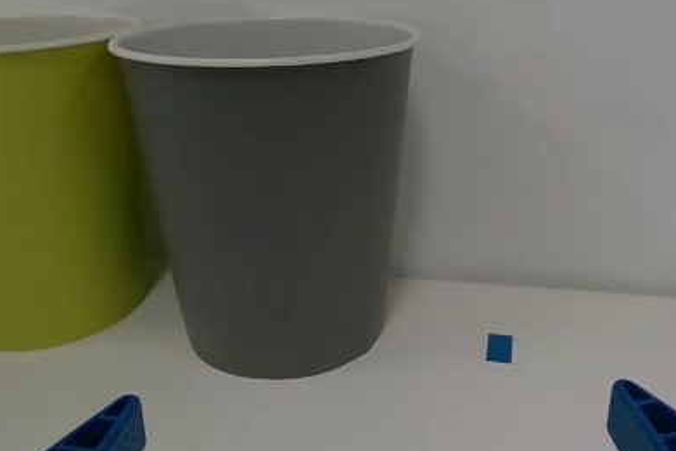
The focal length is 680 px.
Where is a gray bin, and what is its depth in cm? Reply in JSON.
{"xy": [275, 182], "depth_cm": 41.5}
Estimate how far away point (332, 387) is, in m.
0.476
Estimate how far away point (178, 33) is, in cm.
52.3
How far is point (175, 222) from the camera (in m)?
0.452
